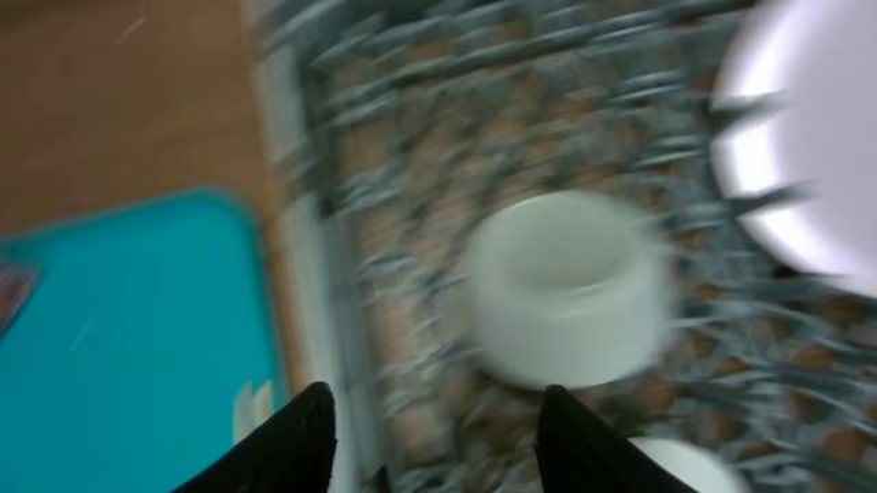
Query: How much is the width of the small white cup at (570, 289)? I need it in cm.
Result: 9.6
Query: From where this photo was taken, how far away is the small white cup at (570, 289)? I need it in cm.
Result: 20.3
